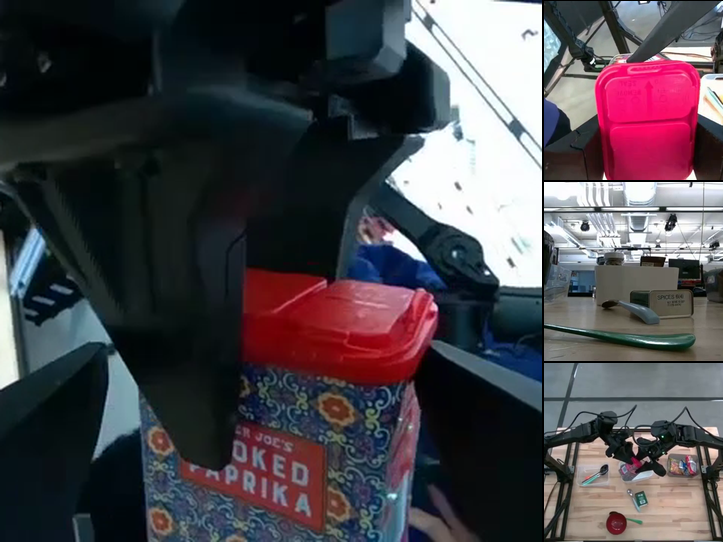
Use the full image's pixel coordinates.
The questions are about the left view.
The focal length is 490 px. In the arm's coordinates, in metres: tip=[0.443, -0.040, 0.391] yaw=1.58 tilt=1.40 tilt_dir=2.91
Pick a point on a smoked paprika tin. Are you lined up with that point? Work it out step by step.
Smoked paprika tin: pixel (309, 414)
Spot straight below the gripper: (259, 360)
Offset right in the image ≈ 0.006 m
Offset up in the image ≈ -0.013 m
Image right, in the arm's axes = (cos(yaw), sin(yaw)) = (cos(1.58), sin(1.58)) = (-0.009, 1.000)
Image up, in the arm's axes = (-sin(yaw), cos(yaw)) = (-1.000, -0.009)
Move = offset right * image right + offset up * image up = 0.006 * (-0.009, 1.000) + (-0.013) * (-1.000, -0.009) = (0.013, 0.006) m
New position = tip + move = (0.443, -0.040) + (0.013, 0.006) = (0.456, -0.034) m
Distance to move = sqrt(0.013^2 + 0.006^2) = 0.014 m
Lined up (within 0.02 m)? 0.014 < 0.02, so yes
